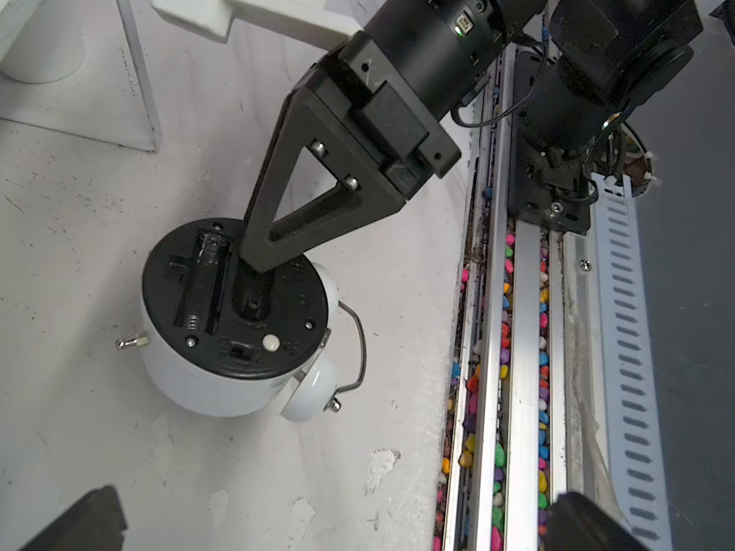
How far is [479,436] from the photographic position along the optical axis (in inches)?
12.01

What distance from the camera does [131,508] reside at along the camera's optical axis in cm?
23.6

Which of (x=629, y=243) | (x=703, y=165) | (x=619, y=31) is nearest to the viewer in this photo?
(x=619, y=31)

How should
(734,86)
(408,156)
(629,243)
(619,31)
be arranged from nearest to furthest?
1. (408,156)
2. (619,31)
3. (629,243)
4. (734,86)

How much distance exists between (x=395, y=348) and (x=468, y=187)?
0.521 ft

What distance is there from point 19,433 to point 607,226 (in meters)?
0.459

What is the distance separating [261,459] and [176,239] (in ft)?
0.447

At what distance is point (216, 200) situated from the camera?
326 mm

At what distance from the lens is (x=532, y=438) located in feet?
1.017

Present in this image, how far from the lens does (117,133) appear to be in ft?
1.084

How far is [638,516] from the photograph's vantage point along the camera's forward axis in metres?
0.302

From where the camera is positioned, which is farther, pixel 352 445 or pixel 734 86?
pixel 734 86

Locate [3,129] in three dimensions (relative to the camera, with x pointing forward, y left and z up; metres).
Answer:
(0.310, 0.273, 0.103)

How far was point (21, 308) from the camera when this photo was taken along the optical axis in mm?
264

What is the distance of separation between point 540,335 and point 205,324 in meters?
0.262

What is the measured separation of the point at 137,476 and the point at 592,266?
0.366 meters

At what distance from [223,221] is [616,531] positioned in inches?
7.71

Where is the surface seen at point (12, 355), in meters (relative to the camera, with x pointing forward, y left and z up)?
(0.252, 0.214, -0.045)

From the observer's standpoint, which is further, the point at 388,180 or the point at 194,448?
the point at 194,448

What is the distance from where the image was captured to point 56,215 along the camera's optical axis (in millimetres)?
294

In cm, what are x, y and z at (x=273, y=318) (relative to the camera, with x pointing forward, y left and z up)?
(19.9, 4.4, -1.8)

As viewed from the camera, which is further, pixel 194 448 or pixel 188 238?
pixel 194 448

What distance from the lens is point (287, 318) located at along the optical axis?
203 mm
